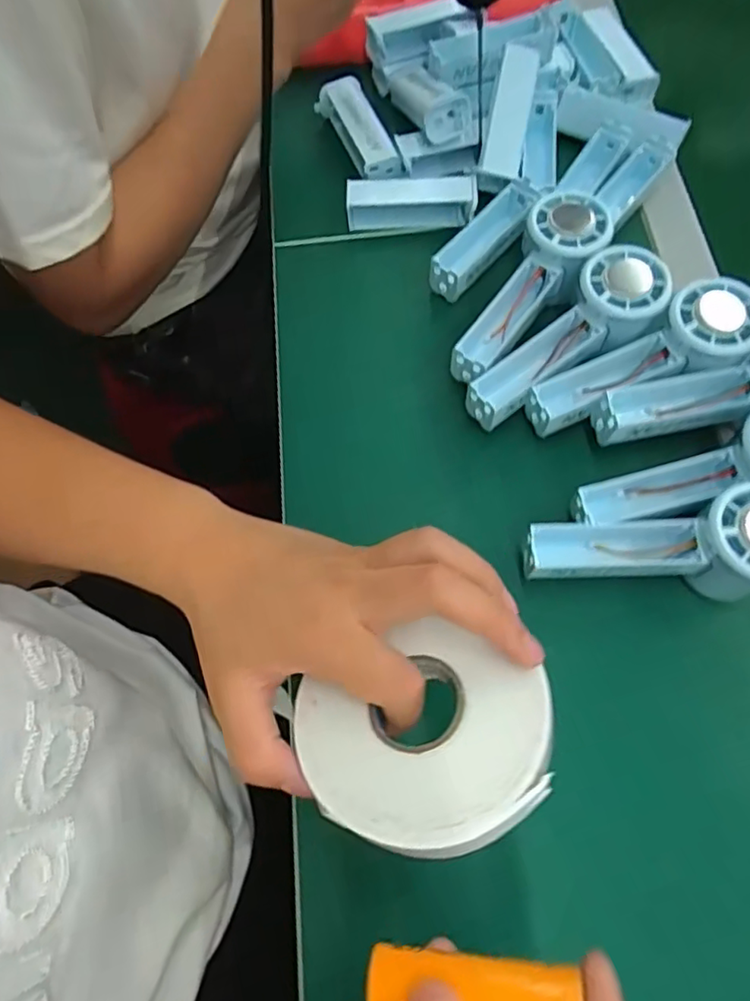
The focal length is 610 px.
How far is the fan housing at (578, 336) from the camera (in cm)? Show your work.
Edges: (483, 429), (657, 256)
Physical size ≈ 16.3 cm
Size in the image = √((657 - 483)² + (429 - 256)²) = 245 px
Distance = focal length · physical size / size in the image = 610 · 16.3 / 245 = 40.6 cm
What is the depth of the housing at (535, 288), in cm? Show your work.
Edges: (592, 196), (455, 379)
Physical size ≈ 15.9 cm
Size in the image = √((592 - 455)² + (379 - 196)²) = 229 px
Distance = focal length · physical size / size in the image = 610 · 15.9 / 229 = 42.4 cm
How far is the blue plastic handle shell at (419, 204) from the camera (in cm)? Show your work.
Edges: (346, 207), (477, 202)
Physical size ≈ 10.4 cm
Size in the image = √((477 - 346)² + (207 - 202)²) = 131 px
Distance = focal length · physical size / size in the image = 610 · 10.4 / 131 = 48.4 cm
